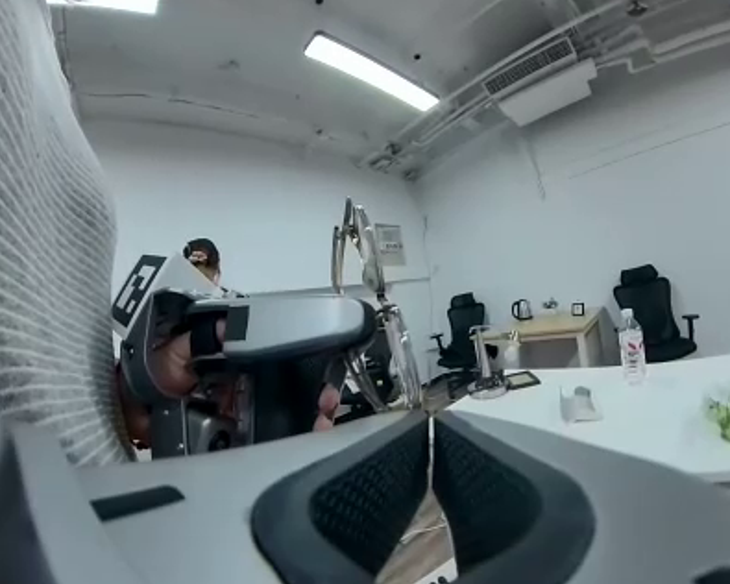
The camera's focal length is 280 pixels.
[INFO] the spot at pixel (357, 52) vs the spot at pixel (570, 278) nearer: The spot at pixel (357, 52)
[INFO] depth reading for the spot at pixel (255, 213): 2.70 m
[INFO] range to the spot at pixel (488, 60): 2.15 m
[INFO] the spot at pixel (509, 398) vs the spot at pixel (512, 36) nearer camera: The spot at pixel (509, 398)
